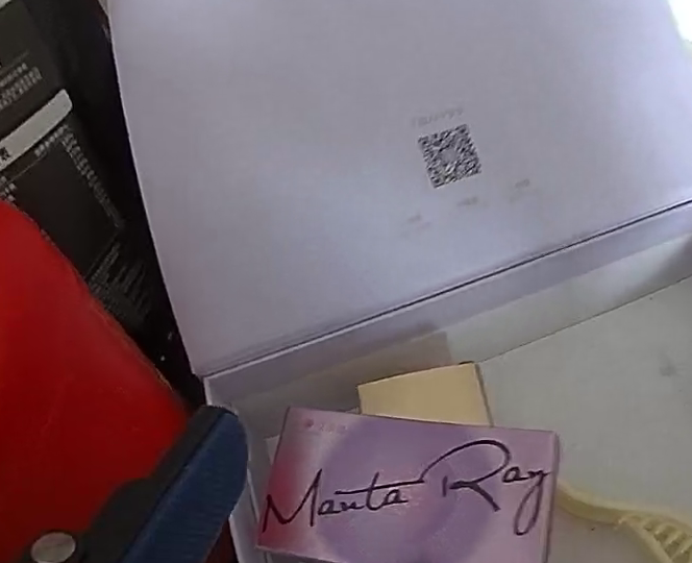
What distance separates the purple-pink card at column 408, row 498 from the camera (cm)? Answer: Around 18.3 cm.
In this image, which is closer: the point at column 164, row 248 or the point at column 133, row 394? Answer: The point at column 133, row 394 is the nearer one.
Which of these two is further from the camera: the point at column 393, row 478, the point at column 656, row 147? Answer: Probably the point at column 656, row 147.
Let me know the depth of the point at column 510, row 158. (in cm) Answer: Looks like 22.3 cm.
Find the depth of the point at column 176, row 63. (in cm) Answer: I'd estimate 23.1 cm.
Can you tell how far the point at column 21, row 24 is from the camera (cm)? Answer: It's roughly 19.3 cm from the lens.
